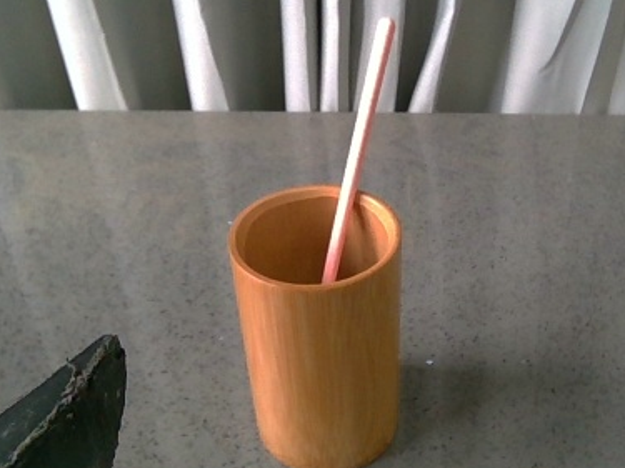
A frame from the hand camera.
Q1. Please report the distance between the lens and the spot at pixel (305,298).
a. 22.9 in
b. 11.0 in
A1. b

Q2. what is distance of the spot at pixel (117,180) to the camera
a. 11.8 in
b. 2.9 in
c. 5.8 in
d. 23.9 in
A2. d

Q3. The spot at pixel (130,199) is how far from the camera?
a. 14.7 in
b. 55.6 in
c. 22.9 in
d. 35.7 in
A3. c

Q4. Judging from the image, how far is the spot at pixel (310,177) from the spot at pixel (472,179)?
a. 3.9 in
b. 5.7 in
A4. b

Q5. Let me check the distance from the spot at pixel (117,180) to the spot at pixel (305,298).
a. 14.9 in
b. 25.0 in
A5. a

